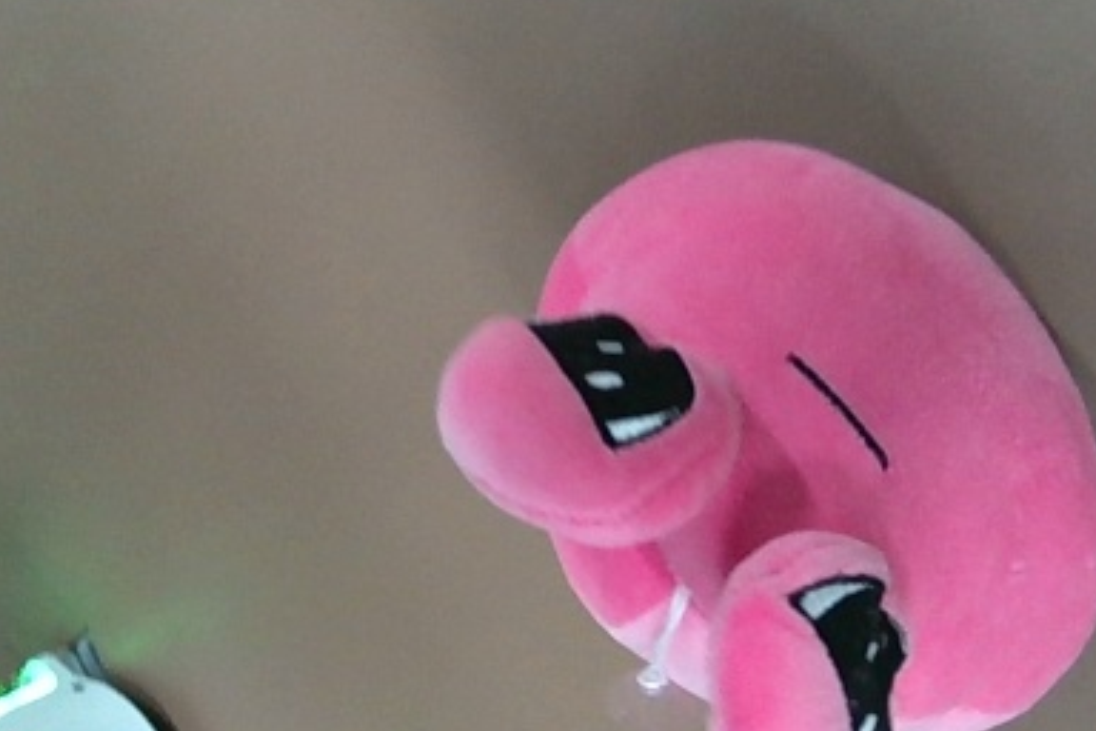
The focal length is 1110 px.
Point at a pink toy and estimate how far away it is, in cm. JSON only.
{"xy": [792, 429], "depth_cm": 24.9}
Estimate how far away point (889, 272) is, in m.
0.278
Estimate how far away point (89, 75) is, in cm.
55.7
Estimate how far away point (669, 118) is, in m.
0.400
